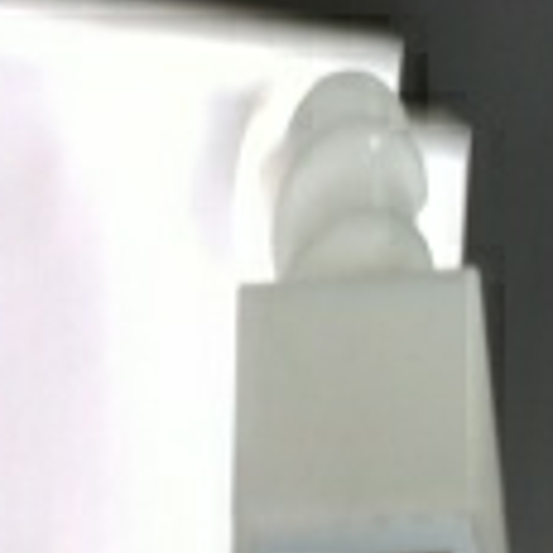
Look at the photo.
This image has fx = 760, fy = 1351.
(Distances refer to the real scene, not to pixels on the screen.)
Prompt: How far from point (60,290) is point (218,540)? Tell me briefly.
Response: About 69 mm, straight-line.

Prompt: Point (516,228) is how far from point (122,382)? Tell me briefly.
Response: approx 131 mm

Prompt: From where this photo was taken, how far away is point (122,382)? Tell me briefly.
Response: Approximately 246 mm.

Prompt: From this vantage point, how far off is point (60,290)? Tell me briefly.
Response: Depth: 240 mm.

Prompt: what's the real distance point (550,45) to point (334,7)
Tell me briefly.
Response: Just about 69 mm.

